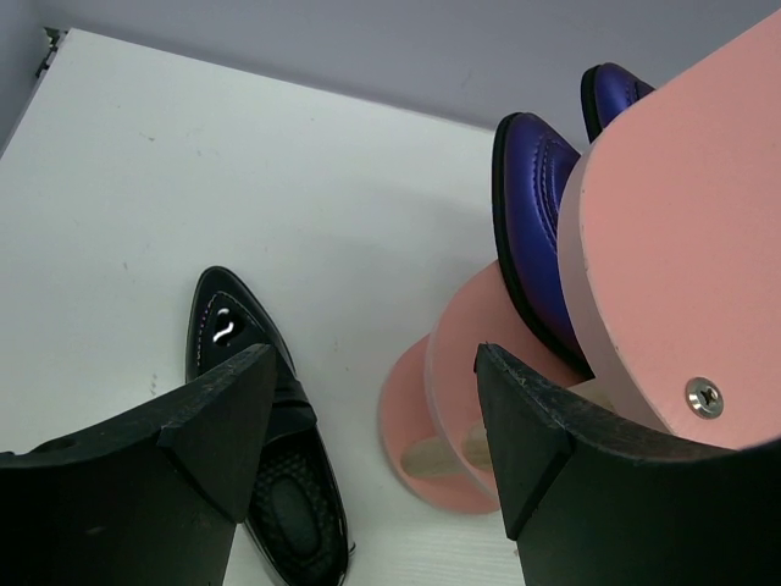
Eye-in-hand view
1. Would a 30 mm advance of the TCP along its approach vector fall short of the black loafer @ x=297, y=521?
No
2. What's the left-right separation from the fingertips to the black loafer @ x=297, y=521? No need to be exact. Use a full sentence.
The TCP must translate sideways to align with the black loafer @ x=297, y=521, by 71 mm to the left.
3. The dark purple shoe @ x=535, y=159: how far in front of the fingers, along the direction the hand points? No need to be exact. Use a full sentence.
Along where the gripper points, the separation between its tips and the dark purple shoe @ x=535, y=159 is 192 mm.
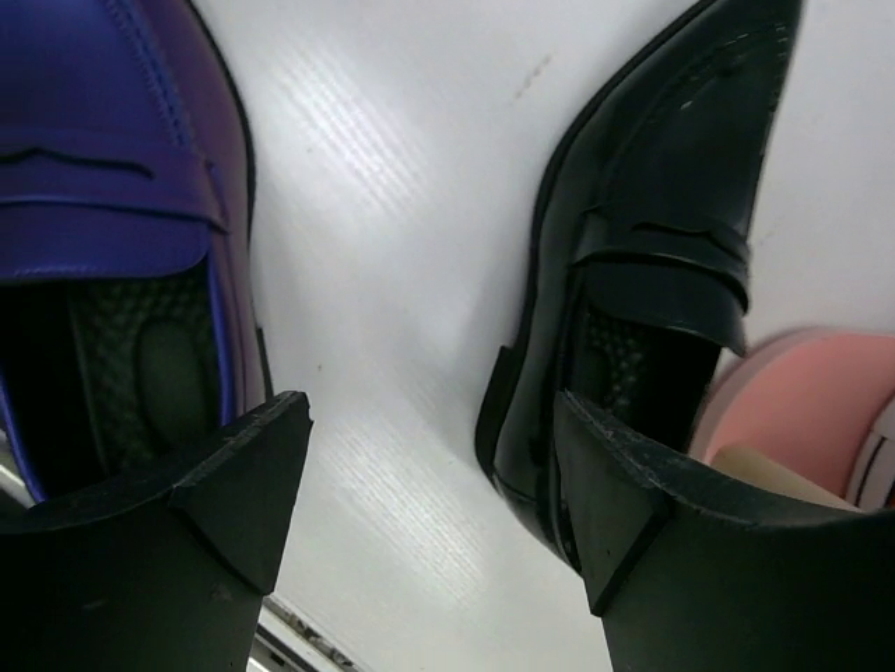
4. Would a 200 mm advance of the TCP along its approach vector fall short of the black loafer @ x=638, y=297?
No
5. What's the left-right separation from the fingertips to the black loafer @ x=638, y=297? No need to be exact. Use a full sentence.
The TCP must translate sideways to align with the black loafer @ x=638, y=297, by 85 mm to the right.
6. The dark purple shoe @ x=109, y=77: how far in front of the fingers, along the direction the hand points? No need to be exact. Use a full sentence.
Along where the gripper points, the separation between its tips and the dark purple shoe @ x=109, y=77 is 116 mm.
